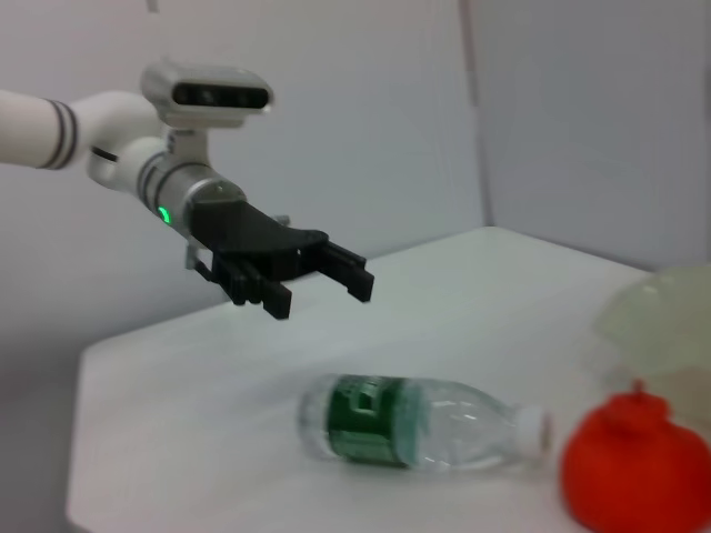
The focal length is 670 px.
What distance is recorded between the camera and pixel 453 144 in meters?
0.98

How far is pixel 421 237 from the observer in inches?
39.72

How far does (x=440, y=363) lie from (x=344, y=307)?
21.8 cm

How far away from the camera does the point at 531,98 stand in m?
0.85

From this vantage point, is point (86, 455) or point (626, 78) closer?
point (86, 455)

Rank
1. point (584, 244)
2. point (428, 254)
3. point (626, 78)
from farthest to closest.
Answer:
point (428, 254) > point (584, 244) > point (626, 78)

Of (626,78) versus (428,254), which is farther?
(428,254)

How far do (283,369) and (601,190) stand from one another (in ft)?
1.36

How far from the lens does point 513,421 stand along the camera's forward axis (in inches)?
17.29

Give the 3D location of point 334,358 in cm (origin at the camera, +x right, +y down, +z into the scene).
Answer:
(-2.9, 9.2, 68.2)

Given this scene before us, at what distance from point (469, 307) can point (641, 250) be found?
0.652 feet

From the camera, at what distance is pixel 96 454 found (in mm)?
589

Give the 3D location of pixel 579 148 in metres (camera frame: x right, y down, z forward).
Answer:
(0.253, -0.140, 0.792)

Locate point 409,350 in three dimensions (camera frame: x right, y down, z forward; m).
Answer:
(0.046, 0.082, 0.665)

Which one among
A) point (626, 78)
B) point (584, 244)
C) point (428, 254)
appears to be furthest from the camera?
point (428, 254)

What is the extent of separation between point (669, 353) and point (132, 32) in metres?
0.69

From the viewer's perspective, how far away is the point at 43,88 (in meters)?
0.80

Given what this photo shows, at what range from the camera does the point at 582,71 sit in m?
0.75

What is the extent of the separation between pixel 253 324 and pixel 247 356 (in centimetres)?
9.4

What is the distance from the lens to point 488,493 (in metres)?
0.44

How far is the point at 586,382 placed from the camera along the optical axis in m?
0.55

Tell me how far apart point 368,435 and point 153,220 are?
541mm
